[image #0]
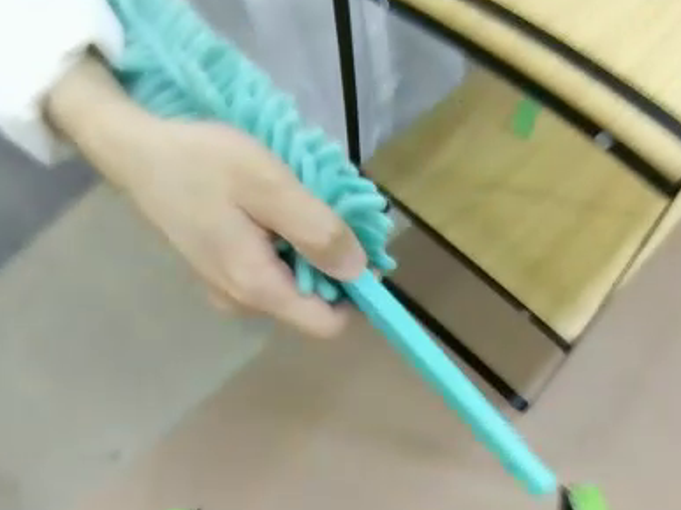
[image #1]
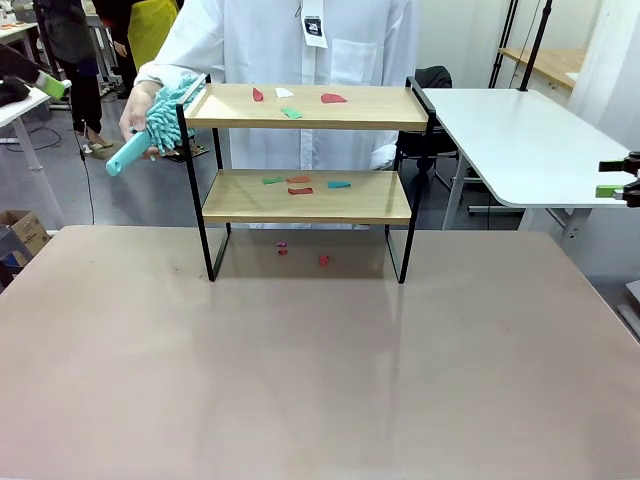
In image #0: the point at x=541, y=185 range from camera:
17.5in.
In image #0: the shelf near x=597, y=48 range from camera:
10.5in.
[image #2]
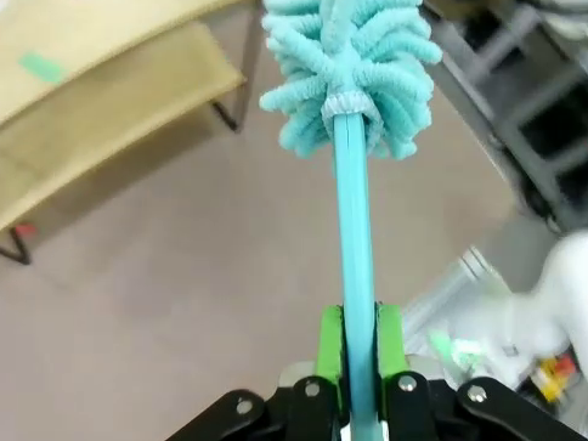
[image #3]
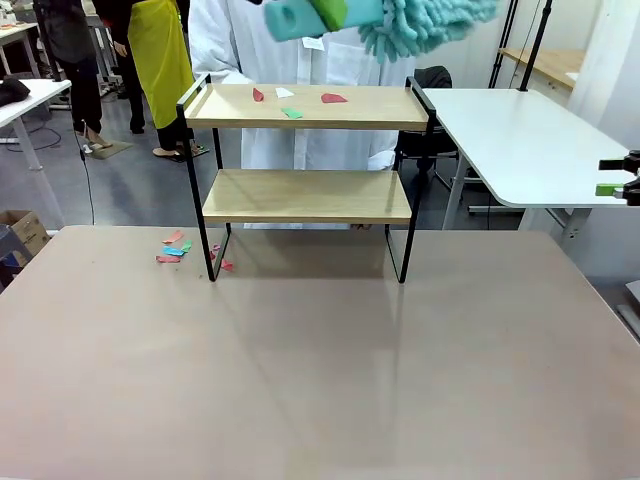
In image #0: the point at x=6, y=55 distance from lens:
12.2in.
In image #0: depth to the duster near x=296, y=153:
11.6in.
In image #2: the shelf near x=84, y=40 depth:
13.1in.
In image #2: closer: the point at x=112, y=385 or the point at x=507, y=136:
The point at x=112, y=385.
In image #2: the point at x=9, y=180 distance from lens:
18.0in.
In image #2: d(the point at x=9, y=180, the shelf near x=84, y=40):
9.1in.
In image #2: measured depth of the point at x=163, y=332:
24.1in.
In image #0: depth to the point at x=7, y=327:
65.0in.
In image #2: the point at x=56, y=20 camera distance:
13.0in.
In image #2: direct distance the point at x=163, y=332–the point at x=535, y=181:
75.6in.
